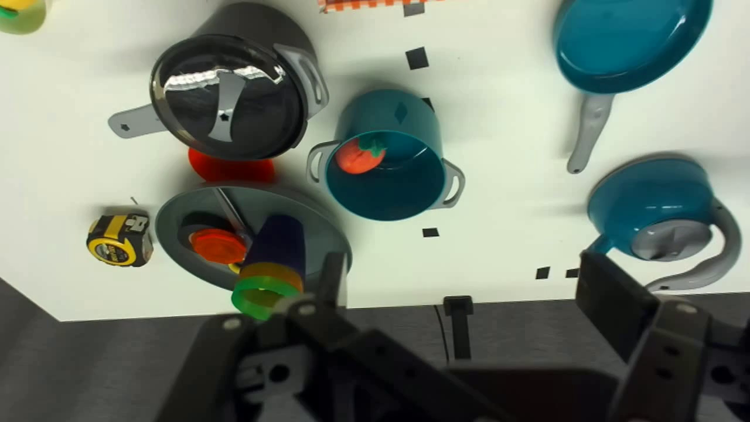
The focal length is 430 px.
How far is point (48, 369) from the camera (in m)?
1.114
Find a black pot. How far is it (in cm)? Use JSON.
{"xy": [238, 84], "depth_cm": 32.1}
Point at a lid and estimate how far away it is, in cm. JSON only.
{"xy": [230, 106], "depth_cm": 33.5}
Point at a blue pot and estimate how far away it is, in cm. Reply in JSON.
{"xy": [402, 189], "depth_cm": 45.7}
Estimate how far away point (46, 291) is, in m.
0.723
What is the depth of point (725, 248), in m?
0.432
